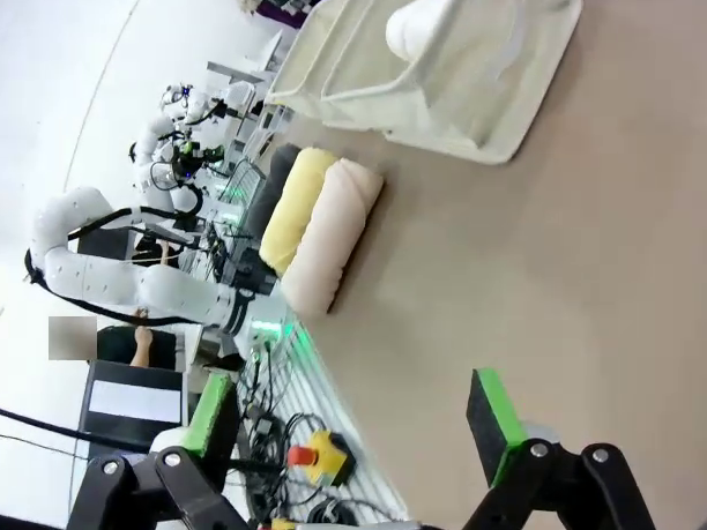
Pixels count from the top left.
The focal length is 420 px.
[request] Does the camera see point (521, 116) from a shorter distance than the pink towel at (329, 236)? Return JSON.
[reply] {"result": true}
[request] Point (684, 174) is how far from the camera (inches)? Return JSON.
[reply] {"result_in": 8.3}
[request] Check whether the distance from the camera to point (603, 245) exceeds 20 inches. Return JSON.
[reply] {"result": false}
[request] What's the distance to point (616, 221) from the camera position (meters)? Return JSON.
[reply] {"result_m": 0.253}
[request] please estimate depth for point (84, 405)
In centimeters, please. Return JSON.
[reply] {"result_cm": 106.5}
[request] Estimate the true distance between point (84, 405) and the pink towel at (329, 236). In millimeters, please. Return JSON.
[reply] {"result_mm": 1080}
